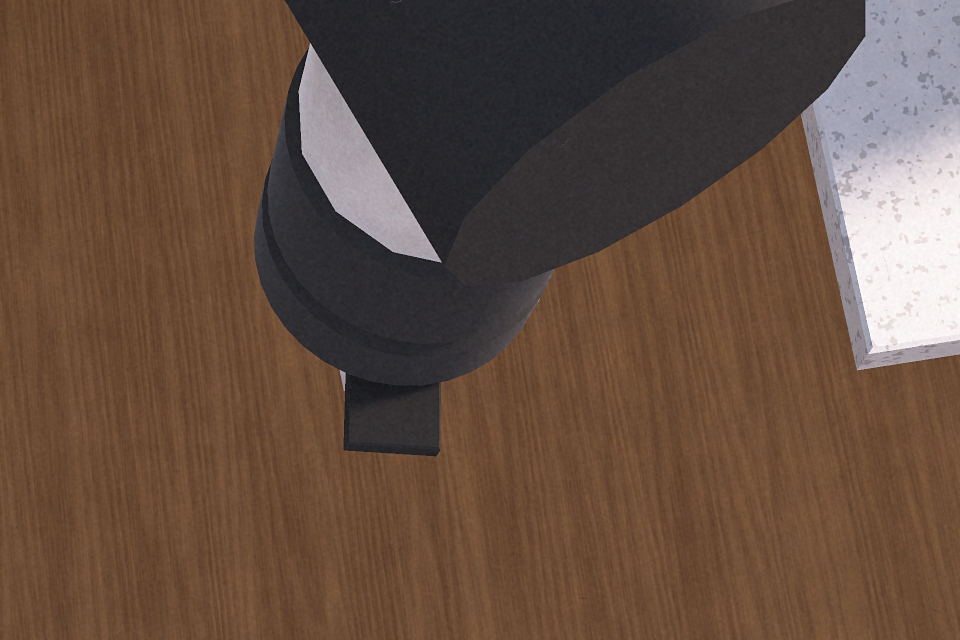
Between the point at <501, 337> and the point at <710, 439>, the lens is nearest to the point at <501, 337>.
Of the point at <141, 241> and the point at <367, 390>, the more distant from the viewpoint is the point at <141, 241>.
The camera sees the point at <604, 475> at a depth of 160 centimeters.
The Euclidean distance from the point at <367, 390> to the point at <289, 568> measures 116 centimeters.
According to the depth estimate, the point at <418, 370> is 44 centimeters from the camera.
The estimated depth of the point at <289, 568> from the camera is 158 centimeters.
